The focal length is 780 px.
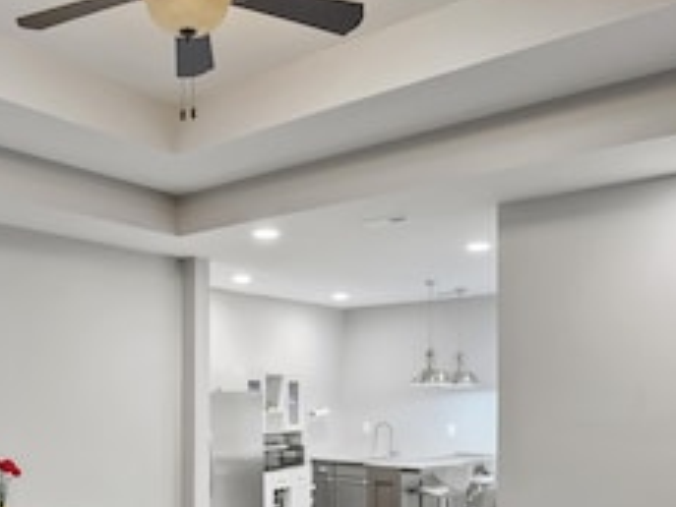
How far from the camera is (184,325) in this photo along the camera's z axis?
19.0 feet

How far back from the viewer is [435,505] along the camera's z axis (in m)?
6.84

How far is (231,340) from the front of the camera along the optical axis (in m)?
7.88

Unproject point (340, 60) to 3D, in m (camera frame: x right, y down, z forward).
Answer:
(-0.02, -0.80, 3.61)

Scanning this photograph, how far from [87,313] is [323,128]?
7.40 ft

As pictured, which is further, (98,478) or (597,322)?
(98,478)

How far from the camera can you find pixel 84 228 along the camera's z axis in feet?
15.4

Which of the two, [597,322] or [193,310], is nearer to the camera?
[597,322]

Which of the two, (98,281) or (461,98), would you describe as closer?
(461,98)

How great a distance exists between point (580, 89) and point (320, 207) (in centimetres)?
141

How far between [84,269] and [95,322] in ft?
1.19

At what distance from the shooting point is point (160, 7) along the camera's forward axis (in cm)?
236

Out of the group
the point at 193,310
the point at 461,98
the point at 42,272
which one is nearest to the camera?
the point at 461,98

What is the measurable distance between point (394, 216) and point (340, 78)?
3.99 feet

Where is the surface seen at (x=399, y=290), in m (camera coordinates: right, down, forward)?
(0.56, 0.42, 7.98)

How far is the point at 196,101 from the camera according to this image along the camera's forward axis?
410 centimetres

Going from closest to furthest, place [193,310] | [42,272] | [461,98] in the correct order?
1. [461,98]
2. [42,272]
3. [193,310]

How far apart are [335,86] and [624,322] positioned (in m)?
1.84

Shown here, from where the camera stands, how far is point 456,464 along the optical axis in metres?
7.25

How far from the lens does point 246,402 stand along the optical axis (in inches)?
269

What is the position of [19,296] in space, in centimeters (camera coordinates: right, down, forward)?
(-199, 27, 467)

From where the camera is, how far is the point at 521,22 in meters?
3.14

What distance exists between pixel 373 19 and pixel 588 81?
2.94 ft
